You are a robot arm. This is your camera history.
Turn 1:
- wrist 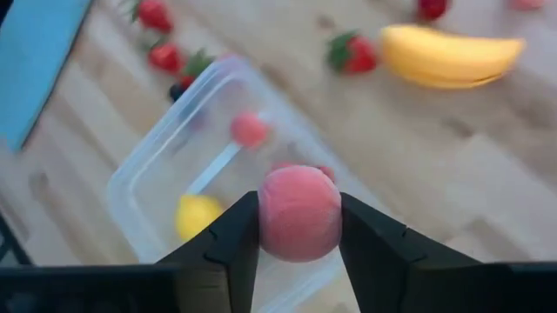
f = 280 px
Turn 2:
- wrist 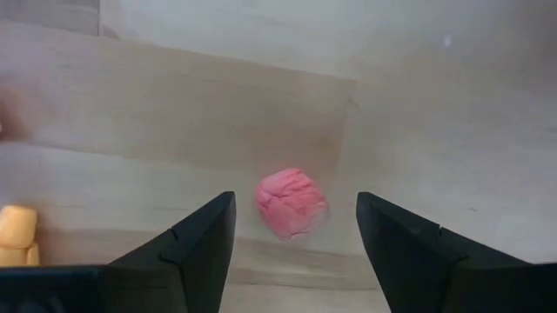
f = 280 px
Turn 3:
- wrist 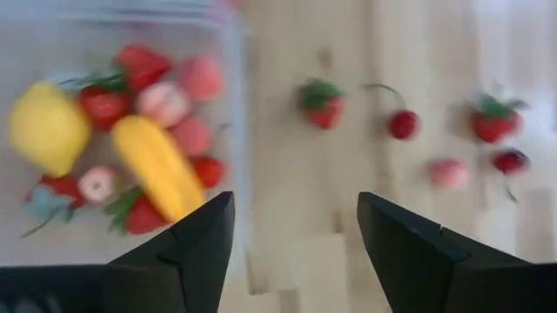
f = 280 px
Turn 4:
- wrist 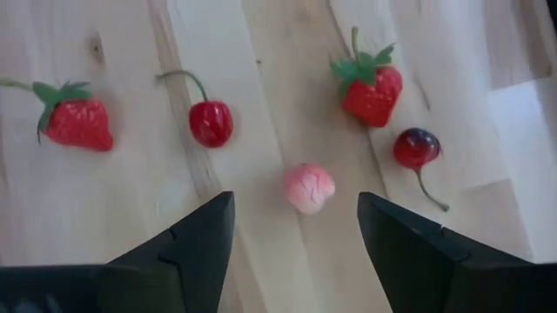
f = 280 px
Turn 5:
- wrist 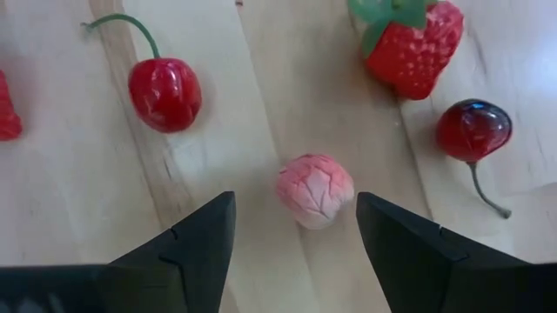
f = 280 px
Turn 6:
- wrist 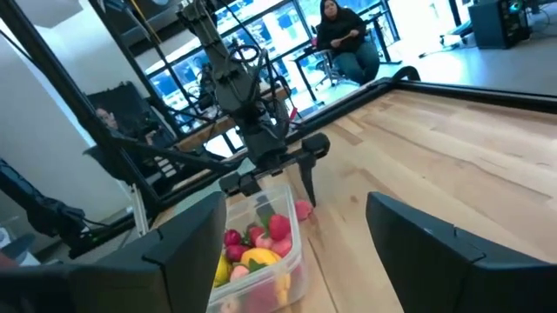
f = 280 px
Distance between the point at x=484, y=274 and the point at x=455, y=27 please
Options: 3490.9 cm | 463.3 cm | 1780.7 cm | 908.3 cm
463.3 cm
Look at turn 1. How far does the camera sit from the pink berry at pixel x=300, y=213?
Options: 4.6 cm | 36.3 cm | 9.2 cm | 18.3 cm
9.2 cm
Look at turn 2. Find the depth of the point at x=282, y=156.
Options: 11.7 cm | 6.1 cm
11.7 cm
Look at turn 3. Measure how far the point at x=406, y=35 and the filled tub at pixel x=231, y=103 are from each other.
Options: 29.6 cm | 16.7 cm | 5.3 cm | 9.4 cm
16.7 cm
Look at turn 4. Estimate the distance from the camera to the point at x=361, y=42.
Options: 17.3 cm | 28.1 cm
17.3 cm
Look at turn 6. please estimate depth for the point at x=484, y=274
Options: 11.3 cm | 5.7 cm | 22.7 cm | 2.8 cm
5.7 cm
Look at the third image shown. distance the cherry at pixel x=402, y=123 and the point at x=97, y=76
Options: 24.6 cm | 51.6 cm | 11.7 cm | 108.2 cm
24.6 cm
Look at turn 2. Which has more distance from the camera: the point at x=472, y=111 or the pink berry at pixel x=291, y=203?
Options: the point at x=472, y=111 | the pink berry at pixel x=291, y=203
the point at x=472, y=111
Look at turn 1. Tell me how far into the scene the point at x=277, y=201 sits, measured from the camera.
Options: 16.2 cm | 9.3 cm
9.3 cm
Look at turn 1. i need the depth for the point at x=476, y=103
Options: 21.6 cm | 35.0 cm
21.6 cm
